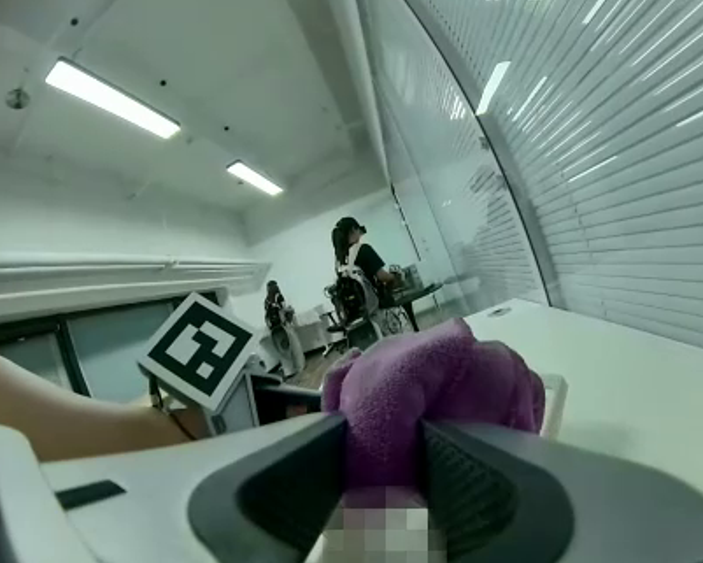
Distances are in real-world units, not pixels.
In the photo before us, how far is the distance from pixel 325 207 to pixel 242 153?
5.933 ft

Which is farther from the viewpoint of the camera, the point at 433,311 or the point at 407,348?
the point at 433,311

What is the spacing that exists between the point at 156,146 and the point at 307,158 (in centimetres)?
257.6

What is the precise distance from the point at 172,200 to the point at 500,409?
476.9 cm

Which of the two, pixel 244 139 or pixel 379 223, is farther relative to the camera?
pixel 379 223

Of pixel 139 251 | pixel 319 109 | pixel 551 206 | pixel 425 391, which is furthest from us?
pixel 319 109

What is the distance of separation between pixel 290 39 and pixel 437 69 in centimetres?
250.5

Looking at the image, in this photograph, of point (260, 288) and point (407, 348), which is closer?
point (407, 348)

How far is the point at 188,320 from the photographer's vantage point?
0.594 ft

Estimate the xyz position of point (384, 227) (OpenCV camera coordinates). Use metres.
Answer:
(0.601, -0.995, 4.738)

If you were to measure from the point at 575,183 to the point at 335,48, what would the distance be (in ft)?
10.79

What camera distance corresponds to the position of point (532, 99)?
1.201 ft

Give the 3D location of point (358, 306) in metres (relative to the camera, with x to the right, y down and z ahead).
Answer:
(0.050, 0.180, 1.922)

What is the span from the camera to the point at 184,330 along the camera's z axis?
17.5 centimetres

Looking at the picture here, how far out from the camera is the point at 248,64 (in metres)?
2.27

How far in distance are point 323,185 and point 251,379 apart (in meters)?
5.13

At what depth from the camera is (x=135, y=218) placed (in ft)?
9.78

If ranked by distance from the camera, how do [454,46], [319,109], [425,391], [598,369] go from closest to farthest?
[425,391] < [598,369] < [454,46] < [319,109]

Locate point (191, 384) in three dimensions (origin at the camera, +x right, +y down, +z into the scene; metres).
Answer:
(-0.103, 0.066, 0.153)

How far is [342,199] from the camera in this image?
4.86 metres

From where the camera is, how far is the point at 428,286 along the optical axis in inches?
94.24

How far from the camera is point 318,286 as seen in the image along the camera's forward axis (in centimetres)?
502.6

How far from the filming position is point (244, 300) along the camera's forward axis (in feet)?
15.71
